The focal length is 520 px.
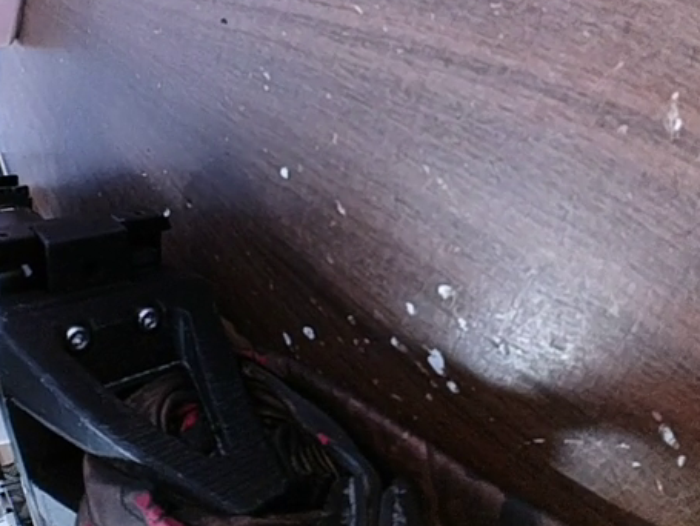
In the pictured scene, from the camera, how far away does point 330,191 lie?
0.122 meters

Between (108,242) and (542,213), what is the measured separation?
0.380 feet

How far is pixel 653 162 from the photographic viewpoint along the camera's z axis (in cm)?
7.1

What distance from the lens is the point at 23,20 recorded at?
1.194 ft

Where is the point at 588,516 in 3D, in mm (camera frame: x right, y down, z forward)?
(46, 50, 87)

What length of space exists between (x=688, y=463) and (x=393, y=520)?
0.051 meters

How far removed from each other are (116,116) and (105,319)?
12.3cm

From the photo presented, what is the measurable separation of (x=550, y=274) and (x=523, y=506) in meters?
0.049

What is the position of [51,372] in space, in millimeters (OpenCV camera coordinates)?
(-69, 26, 106)

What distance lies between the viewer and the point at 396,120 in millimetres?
105

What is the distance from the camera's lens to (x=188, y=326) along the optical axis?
0.138 meters

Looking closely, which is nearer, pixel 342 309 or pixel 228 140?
pixel 342 309

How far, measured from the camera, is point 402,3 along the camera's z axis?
98 mm

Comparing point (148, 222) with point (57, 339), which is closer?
point (57, 339)

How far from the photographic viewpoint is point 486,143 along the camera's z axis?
3.59 inches

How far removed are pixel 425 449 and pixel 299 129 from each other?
0.269 feet

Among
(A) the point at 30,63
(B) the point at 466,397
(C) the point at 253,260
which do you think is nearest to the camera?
(B) the point at 466,397

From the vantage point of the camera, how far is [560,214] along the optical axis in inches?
3.29

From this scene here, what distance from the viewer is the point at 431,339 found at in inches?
4.23

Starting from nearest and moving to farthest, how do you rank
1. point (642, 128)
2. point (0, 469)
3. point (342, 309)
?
point (642, 128), point (342, 309), point (0, 469)

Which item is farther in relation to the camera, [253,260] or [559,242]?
[253,260]

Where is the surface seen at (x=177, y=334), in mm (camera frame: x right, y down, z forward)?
(-48, 20, 140)

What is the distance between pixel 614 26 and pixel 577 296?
0.046 metres
